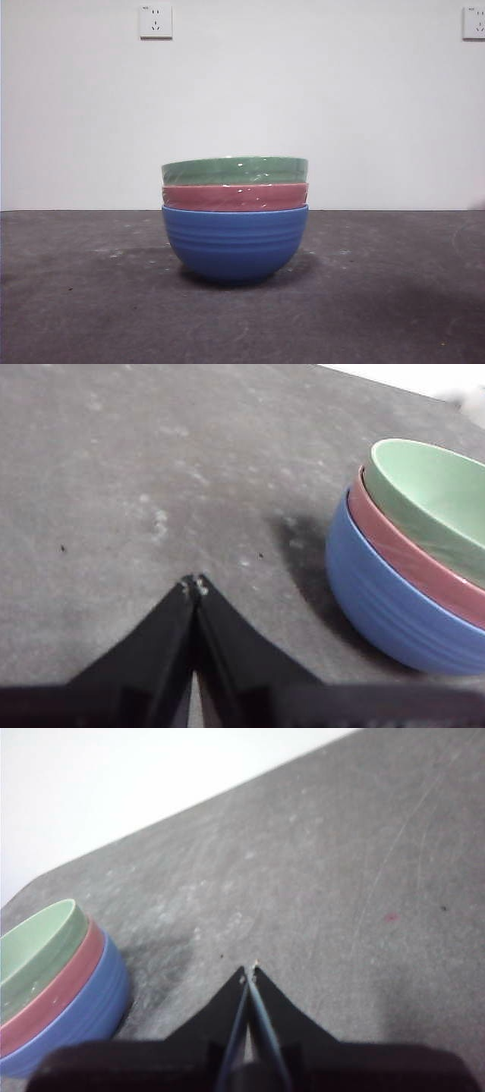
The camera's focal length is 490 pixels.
- side-to-side offset of the green bowl at (456, 508) from fingertips
(Unit: centimetres)
- 19.7 cm right
- How much approach distance remains between the fingertips and the red bowl at (423, 562)? (Unit: centimetres)
- 12.2 cm
- Is the gripper to the left of the red bowl at (423, 562) in the image? Reply YES or NO.
- YES
- Checking: how far is the green bowl at (456, 508) from my camera right now? (Unit: centimetres)
- 37.3 cm
